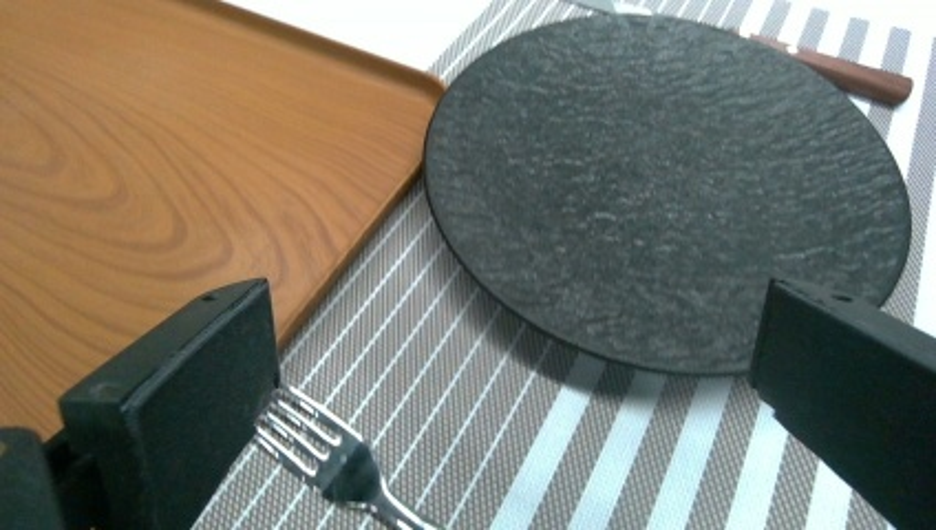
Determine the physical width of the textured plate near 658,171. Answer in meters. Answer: 0.201 meters
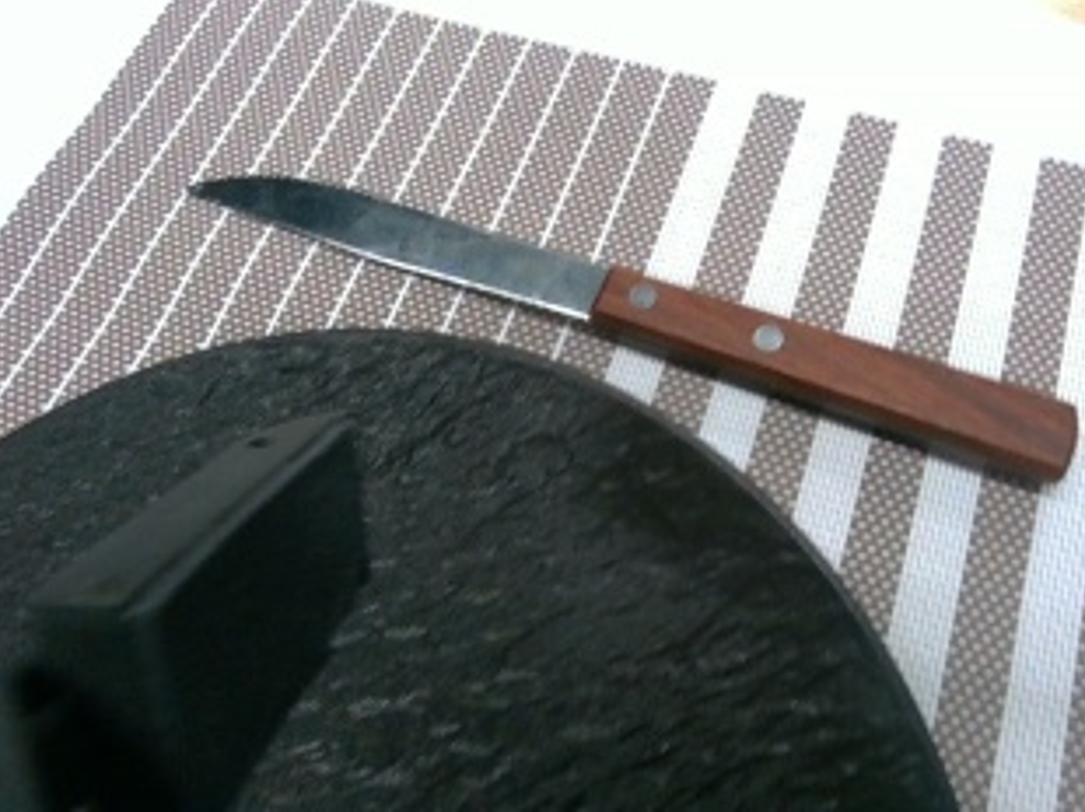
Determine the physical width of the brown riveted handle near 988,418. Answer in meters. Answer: 0.014 meters
